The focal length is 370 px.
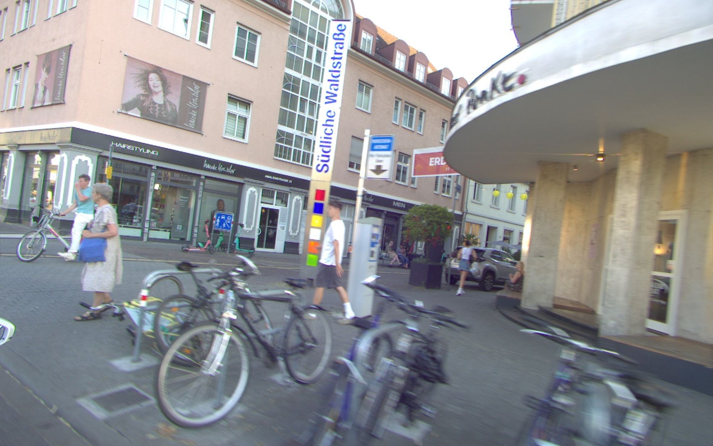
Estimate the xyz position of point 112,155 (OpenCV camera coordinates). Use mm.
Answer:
(-9288, -2810, 13854)

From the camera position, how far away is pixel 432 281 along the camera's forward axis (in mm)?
11843

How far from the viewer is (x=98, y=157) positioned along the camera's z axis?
45.2ft

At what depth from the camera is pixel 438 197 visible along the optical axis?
25720mm

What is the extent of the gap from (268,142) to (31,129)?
934cm

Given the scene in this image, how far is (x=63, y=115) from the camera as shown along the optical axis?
13.5m

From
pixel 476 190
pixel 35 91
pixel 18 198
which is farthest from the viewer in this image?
pixel 476 190

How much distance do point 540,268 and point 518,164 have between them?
2.54m

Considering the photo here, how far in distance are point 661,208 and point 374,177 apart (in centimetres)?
497

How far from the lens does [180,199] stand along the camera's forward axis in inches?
619

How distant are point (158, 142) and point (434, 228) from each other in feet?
37.2

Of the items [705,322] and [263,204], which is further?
[263,204]

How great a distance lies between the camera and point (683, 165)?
670cm

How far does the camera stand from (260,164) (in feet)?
57.4

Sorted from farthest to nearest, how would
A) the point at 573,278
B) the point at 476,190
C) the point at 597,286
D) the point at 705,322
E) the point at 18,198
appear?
1. the point at 476,190
2. the point at 18,198
3. the point at 573,278
4. the point at 597,286
5. the point at 705,322

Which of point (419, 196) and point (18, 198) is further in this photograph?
point (419, 196)

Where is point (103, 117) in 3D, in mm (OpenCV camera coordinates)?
(-9459, -4118, 13601)

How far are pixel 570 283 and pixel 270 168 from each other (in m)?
13.4

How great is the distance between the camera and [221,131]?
16.3 metres

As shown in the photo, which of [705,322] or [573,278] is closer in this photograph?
[705,322]

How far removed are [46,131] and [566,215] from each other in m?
18.3

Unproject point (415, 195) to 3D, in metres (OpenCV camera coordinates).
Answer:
(3.78, -2.41, 24.22)

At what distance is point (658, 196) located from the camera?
234 inches
